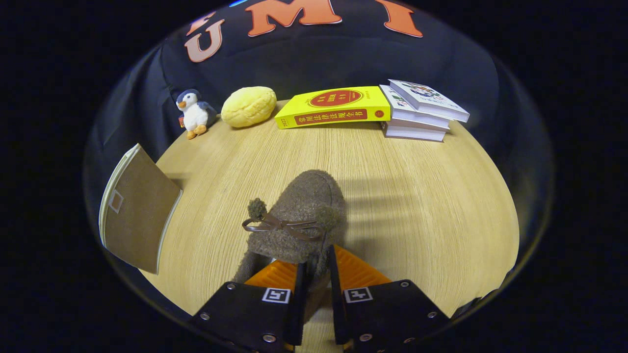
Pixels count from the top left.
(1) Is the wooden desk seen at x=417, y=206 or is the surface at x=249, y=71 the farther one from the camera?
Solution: the surface at x=249, y=71
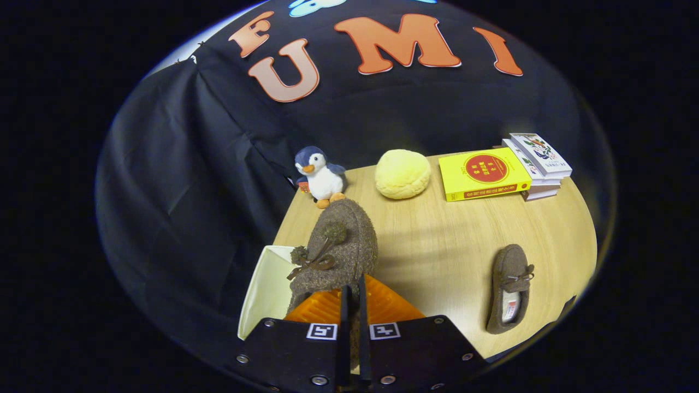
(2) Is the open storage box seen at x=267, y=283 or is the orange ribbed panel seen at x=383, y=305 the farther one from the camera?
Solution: the open storage box
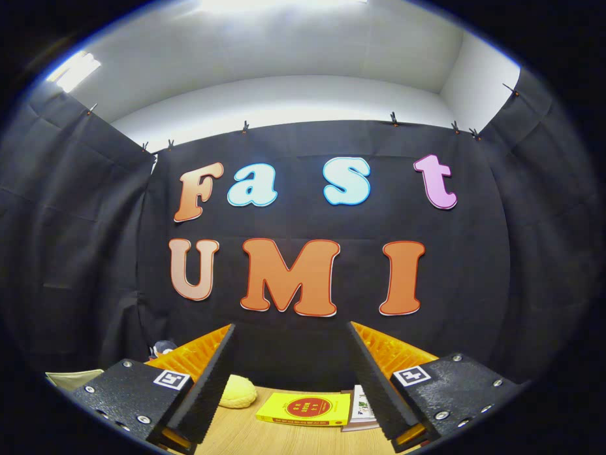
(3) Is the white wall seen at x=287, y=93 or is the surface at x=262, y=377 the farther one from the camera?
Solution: the white wall seen at x=287, y=93
